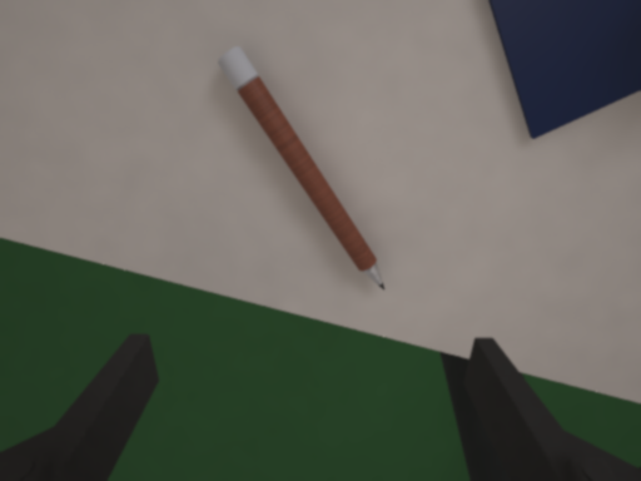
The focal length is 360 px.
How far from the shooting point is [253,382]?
4.767 ft

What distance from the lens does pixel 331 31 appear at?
159mm

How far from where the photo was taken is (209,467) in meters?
1.823

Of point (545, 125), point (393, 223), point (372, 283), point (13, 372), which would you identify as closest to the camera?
point (545, 125)

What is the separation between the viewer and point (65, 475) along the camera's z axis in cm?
6.5

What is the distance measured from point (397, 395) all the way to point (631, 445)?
935 mm

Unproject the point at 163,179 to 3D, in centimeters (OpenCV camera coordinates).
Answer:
(-8.8, -3.4, 20.3)

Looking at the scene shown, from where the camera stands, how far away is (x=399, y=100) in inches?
6.69

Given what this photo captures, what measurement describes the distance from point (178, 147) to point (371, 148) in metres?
0.101

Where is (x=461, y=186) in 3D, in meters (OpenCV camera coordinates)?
(0.073, -0.028, 0.188)

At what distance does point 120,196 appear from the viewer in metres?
0.211

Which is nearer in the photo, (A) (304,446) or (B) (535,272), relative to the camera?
(B) (535,272)

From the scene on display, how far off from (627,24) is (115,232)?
10.77 inches

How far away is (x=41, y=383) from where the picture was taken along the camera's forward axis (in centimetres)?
160.5

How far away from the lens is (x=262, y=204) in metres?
0.205

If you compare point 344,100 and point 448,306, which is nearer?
point 344,100

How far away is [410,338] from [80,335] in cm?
156.5

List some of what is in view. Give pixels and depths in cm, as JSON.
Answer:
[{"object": "marker", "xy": [298, 159], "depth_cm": 17.7}]
